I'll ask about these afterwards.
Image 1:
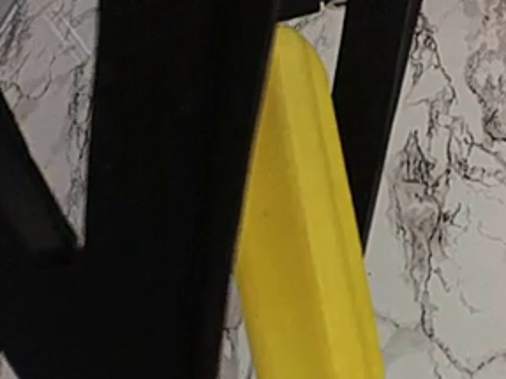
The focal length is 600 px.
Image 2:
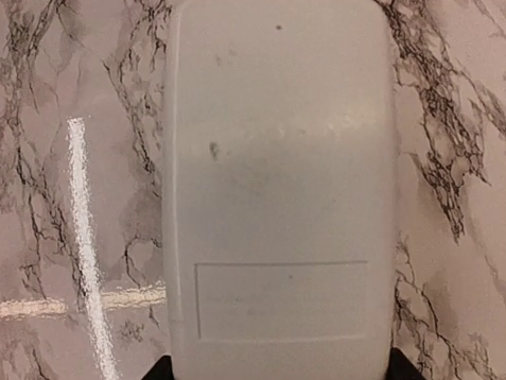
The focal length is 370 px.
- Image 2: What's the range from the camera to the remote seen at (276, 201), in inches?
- 3 in
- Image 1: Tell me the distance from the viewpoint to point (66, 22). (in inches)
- 24 in
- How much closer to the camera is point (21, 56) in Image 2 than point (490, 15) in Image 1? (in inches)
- 6 in
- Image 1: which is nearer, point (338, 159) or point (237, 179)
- point (237, 179)
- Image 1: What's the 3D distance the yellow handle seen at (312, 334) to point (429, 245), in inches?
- 10 in
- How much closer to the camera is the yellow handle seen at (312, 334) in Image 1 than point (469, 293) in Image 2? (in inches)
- 6 in
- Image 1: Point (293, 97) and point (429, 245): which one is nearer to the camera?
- point (293, 97)
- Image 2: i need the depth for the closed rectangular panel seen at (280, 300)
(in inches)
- 3 in
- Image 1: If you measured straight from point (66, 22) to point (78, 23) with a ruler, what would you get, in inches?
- 1 in
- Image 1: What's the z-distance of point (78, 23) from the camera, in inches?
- 24 in
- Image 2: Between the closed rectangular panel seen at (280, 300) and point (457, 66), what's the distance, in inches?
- 11 in
